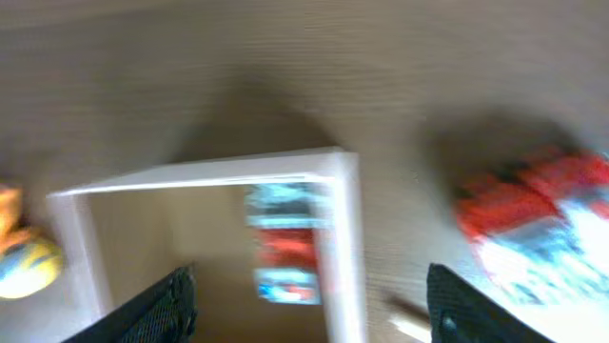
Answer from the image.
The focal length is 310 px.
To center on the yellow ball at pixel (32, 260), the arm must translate left.
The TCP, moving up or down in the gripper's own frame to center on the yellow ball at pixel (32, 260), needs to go 0.16 m down.
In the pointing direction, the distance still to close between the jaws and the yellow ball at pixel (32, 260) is 0.19 m.
